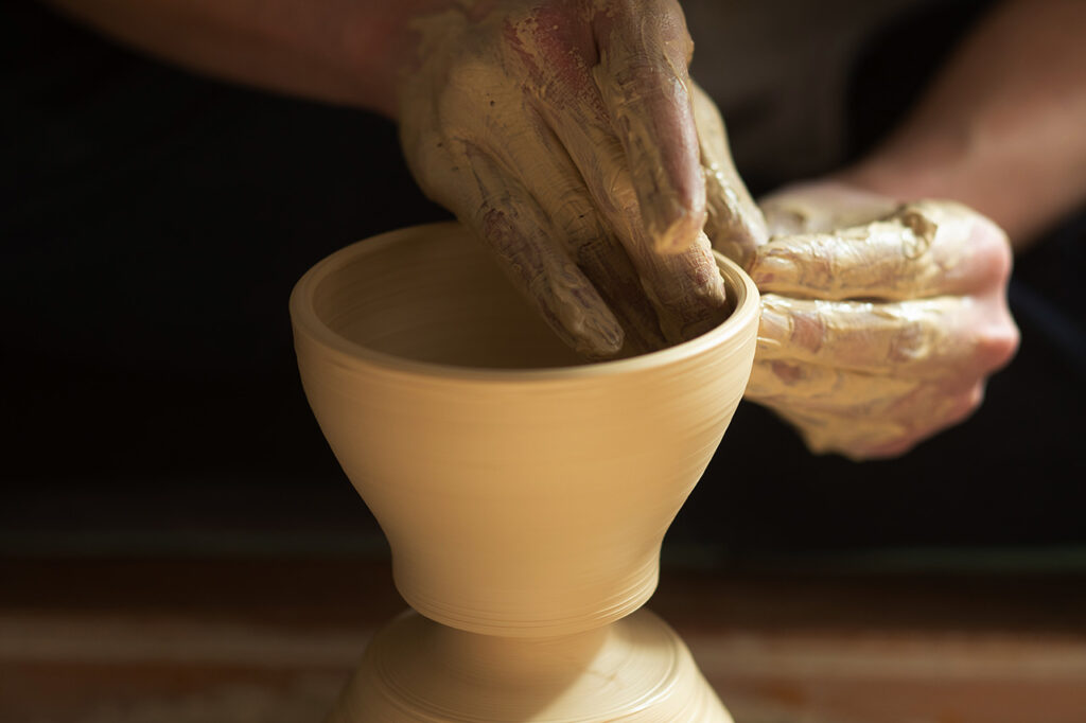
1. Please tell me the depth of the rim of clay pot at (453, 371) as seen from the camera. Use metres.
Approximately 0.452m.
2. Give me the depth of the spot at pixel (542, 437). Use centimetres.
Approximately 45.6cm.
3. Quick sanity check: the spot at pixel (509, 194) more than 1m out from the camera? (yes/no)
No.
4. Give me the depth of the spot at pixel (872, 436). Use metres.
Approximately 0.645m.
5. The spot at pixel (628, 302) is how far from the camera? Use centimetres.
Approximately 53.5cm.
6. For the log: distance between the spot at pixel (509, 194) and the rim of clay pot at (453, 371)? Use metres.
Approximately 0.096m.
